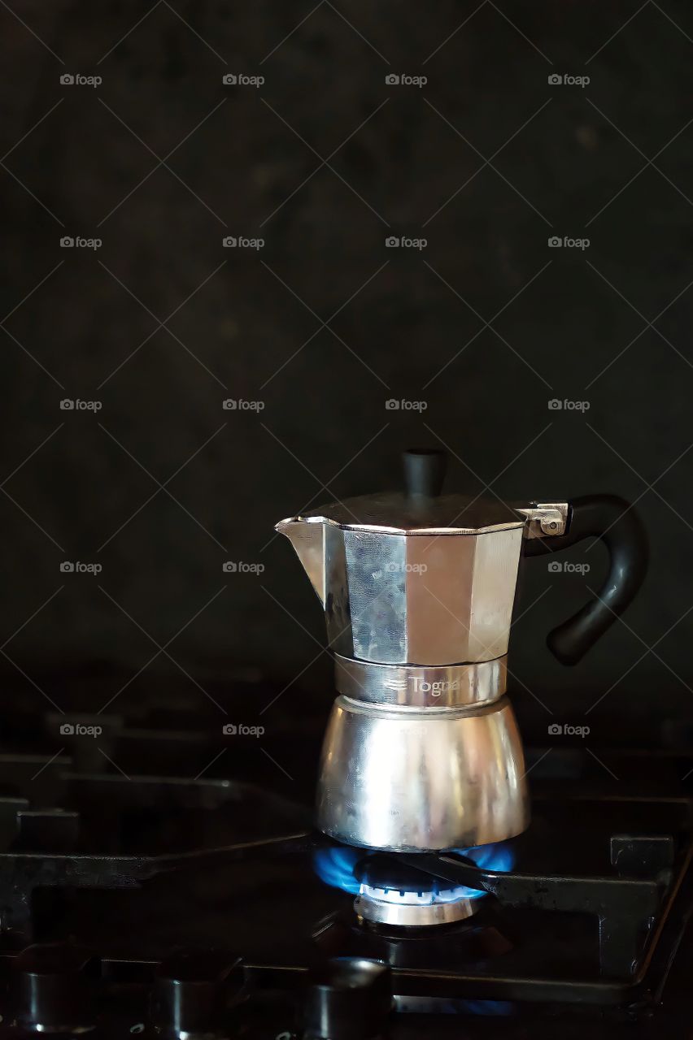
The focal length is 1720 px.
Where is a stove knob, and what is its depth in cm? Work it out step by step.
Pixel: (56, 988)
Endpoints: (54, 1032), (58, 942)
Size in the image = √((58 − 54)² + (1032 − 942)²) = 90 px
Real size ≈ 3.4 cm
Depth = focal length × real size / size in the image = 1720 × 3.4 / 90 = 65.0 cm
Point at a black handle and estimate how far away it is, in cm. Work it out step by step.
Pixel: (618, 578)
Endpoints: (574, 664), (614, 495)
Size in the image = √((614 − 574)² + (664 − 495)²) = 174 px
Real size ≈ 7.7 cm
Depth = focal length × real size / size in the image = 1720 × 7.7 / 174 = 76.1 cm
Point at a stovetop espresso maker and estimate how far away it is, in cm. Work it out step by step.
Pixel: (439, 650)
Endpoints: (386, 847), (480, 497)
Size in the image = √((480 − 386)² + (847 − 497)²) = 362 px
Real size ≈ 15.4 cm
Depth = focal length × real size / size in the image = 1720 × 15.4 / 362 = 73.2 cm
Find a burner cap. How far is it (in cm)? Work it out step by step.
Pixel: (407, 894)
Endpoints: (357, 879), (474, 911)
Size in the image = √((474 − 357)² + (911 − 879)²) = 121 px
Real size ≈ 5.1 cm
Depth = focal length × real size / size in the image = 1720 × 5.1 / 121 = 72.5 cm
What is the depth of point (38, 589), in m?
0.92
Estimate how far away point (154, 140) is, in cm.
89.4
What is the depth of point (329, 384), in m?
0.90
